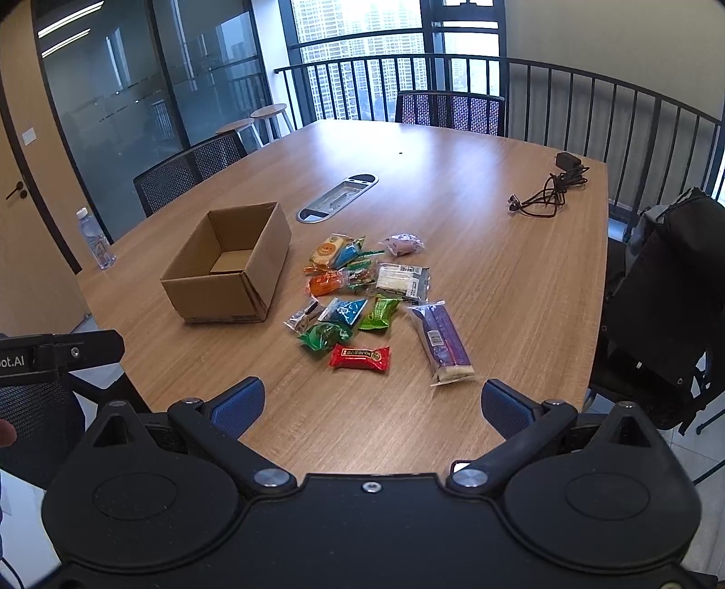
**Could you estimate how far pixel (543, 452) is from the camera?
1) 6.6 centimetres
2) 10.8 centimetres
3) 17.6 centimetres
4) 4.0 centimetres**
1) 6.6 centimetres

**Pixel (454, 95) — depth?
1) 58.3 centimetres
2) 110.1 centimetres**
2) 110.1 centimetres

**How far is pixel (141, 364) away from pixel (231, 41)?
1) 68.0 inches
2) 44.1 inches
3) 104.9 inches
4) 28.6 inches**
3) 104.9 inches

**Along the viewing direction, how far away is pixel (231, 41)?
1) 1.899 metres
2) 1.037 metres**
1) 1.899 metres

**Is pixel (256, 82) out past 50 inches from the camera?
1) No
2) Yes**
2) Yes

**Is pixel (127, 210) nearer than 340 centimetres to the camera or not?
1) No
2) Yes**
2) Yes

